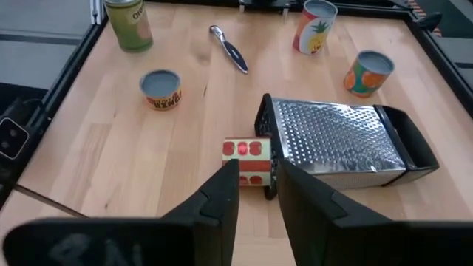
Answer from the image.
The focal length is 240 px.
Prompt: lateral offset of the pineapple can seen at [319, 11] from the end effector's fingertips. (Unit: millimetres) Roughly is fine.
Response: It's 148 millimetres to the right.

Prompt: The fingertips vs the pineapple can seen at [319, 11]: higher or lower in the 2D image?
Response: The fingertips are lower in the 2D image.

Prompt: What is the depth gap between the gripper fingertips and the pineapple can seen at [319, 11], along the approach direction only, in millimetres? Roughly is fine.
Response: About 410 millimetres.

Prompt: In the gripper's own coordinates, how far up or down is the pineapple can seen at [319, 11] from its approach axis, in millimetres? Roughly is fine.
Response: Approximately 111 millimetres up.

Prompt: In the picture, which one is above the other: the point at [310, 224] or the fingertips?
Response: The fingertips appear above the point at [310, 224] in the picture.

